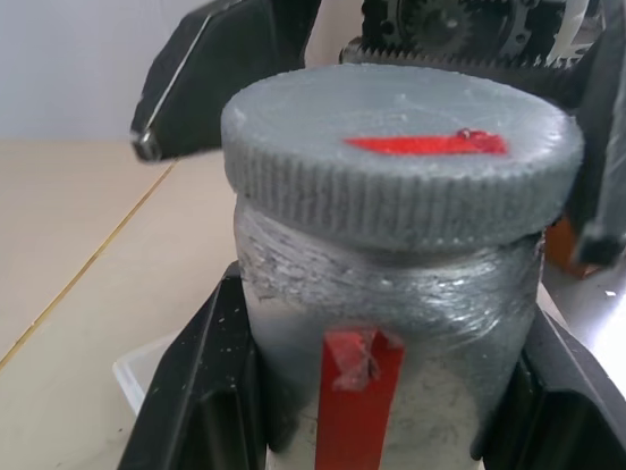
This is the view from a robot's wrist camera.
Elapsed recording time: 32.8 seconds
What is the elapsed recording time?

The elapsed recording time is 32.8 seconds.

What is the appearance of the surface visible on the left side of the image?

It is a pale beige surface with a thin yellowish line running diagonally across it.

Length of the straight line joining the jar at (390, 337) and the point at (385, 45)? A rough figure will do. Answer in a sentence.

The jar at (390, 337) and the point at (385, 45) sit about 9 cm from each other.

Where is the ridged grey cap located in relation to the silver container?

The ridged grey cap is on top of the silver container.

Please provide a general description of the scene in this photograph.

A silver cylindrical container with a ridged grey cap and red markings fills the centre of the view. Black gripper parts surround it, and some gear-like mechanical parts are visible at the top. A pale surface and a plain light wall appear in the background.

